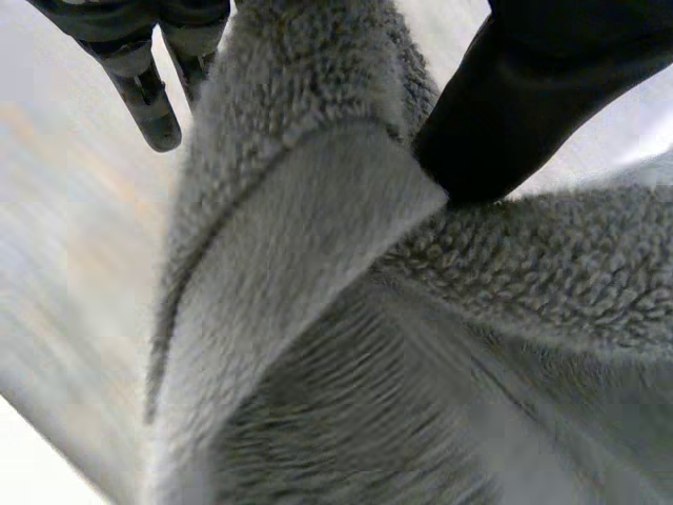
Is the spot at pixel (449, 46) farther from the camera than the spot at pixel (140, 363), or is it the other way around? spot at pixel (449, 46)
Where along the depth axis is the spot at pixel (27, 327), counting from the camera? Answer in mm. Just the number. 510
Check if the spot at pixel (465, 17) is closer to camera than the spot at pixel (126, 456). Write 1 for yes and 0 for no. 0
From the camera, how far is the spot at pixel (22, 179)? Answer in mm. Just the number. 512
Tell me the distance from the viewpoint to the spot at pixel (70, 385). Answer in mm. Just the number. 515
